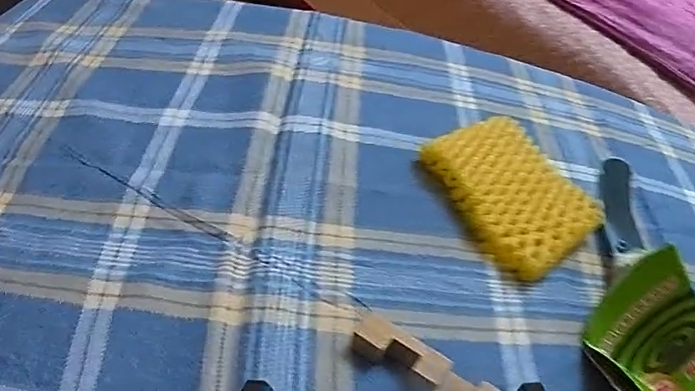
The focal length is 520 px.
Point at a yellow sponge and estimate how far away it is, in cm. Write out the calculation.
Position in the image: (511, 197)
Edge pixels: (447, 133), (570, 256)
Size in the image = sqrt((570 - 447)^2 + (256 - 133)^2) = 174 px
Actual size ≈ 8.0 cm
Distance = focal length * actual size / size in the image = 520 * 8.0 / 174 = 23.9 cm
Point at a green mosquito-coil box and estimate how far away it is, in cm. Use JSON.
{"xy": [649, 347], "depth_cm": 19.1}
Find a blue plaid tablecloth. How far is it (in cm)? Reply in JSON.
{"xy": [89, 242], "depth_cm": 17.1}
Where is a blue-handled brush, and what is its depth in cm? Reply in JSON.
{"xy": [617, 208], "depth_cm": 23.8}
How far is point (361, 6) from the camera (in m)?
1.024
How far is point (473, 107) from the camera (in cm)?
28.9
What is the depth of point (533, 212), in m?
0.221
